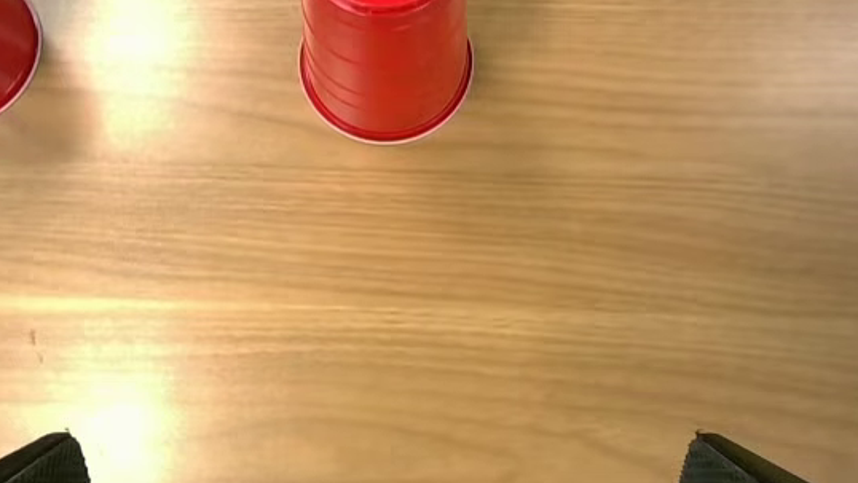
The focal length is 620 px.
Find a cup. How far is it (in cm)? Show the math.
Location: (385, 56)
Edges: (302, 3), (464, 3)
Apparent size = 464 - 302 = 162 px
Real size ≈ 6.9 cm
Distance from the camera = focal length × real size / apparent size = 620 × 6.9 / 162 = 26.4 cm
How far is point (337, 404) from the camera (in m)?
0.325
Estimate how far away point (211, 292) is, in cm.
33.4
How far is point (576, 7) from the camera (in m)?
0.352
